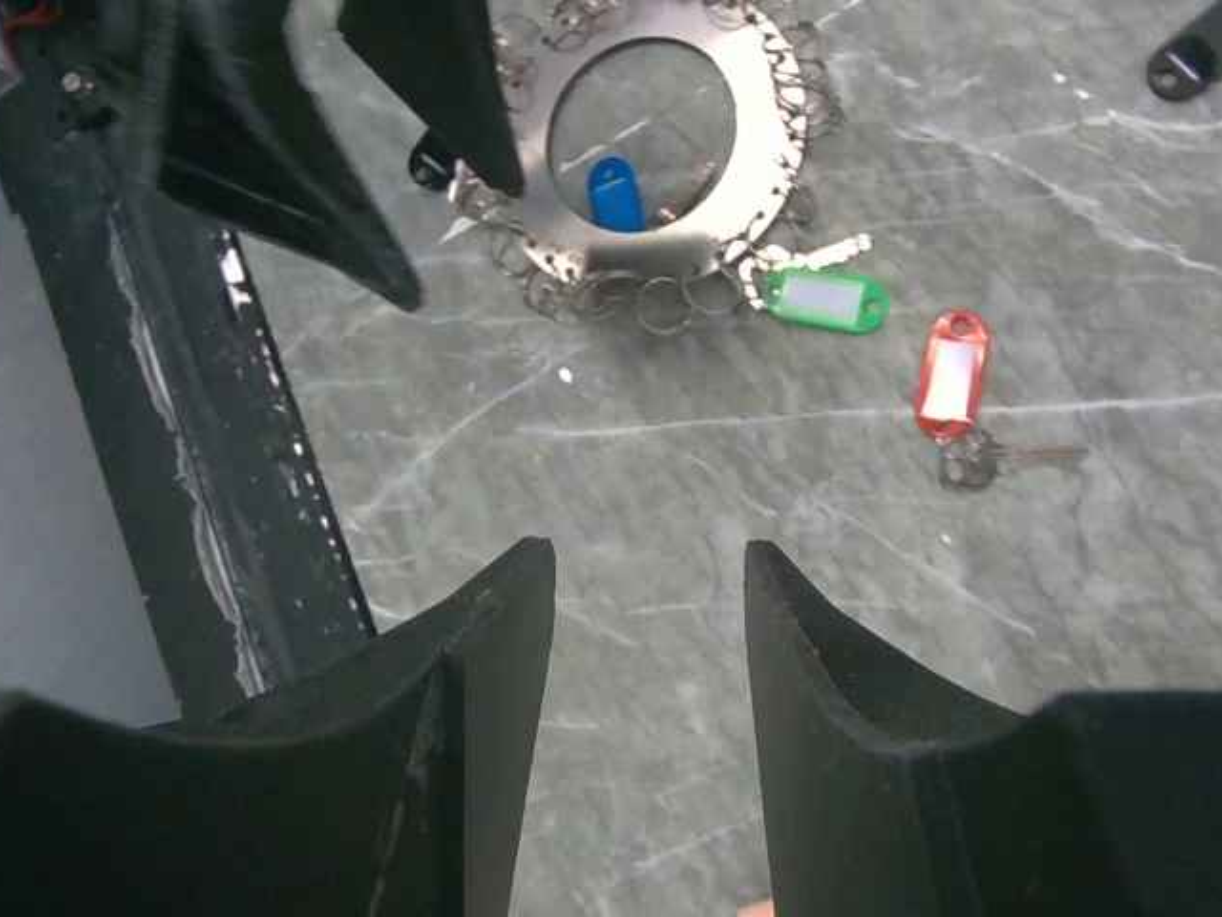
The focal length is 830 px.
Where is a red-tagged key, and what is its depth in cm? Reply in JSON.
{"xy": [955, 348], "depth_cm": 31.5}
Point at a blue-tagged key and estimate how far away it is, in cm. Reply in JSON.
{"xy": [611, 186], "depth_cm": 35.4}
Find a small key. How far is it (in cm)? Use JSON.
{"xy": [978, 457], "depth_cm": 31.4}
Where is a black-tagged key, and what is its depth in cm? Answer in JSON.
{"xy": [1209, 52], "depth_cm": 29.6}
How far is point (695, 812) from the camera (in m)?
0.341
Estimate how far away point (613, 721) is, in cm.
35.2
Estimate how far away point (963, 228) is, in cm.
32.0
